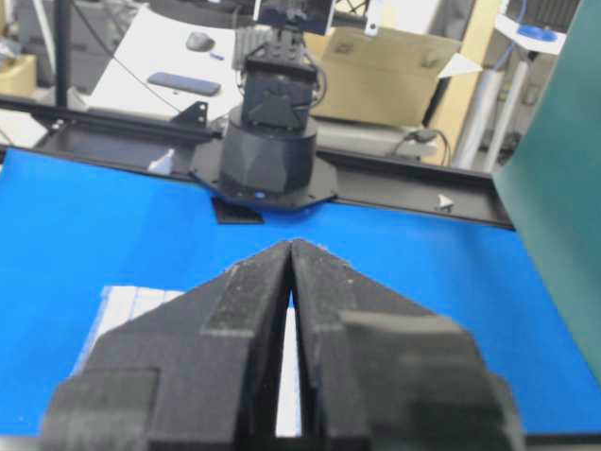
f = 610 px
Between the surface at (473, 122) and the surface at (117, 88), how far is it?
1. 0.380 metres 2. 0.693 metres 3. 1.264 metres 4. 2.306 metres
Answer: 3
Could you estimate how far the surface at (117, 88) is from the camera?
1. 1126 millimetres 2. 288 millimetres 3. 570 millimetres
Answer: 1
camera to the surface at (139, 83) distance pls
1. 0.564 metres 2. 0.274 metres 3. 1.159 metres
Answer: 3
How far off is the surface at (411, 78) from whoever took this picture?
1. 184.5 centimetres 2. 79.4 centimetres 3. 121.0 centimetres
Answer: 3
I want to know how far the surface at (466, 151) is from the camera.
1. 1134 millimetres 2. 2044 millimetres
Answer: 2
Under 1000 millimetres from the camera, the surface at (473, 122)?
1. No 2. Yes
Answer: 1
